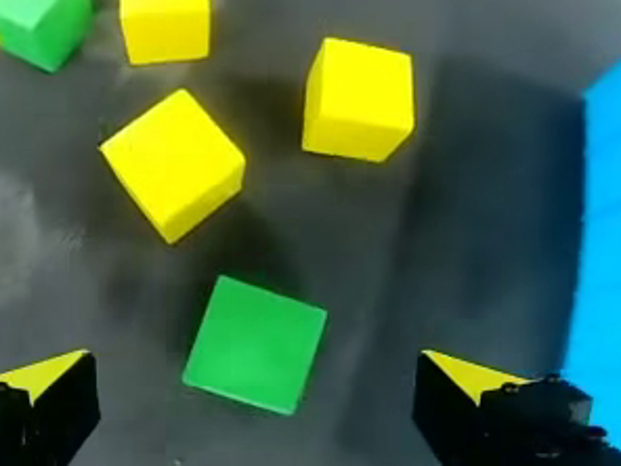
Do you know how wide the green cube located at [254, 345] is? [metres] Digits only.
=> 0.029
